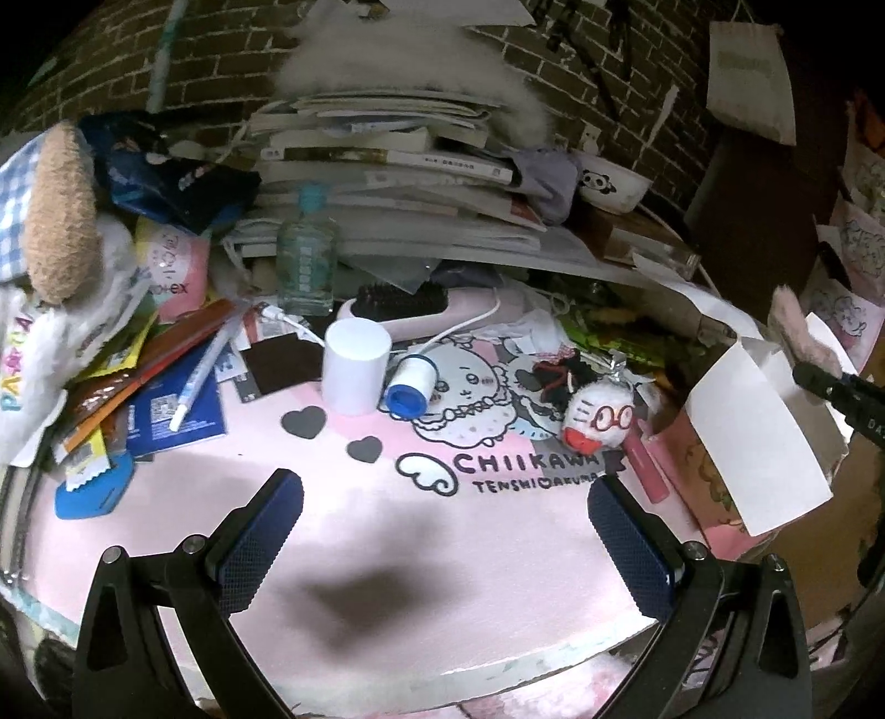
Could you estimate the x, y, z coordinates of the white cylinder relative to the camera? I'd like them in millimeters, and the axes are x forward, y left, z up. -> (188, 47, 6)
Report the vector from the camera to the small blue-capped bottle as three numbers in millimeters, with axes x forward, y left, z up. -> (213, 20, -7)
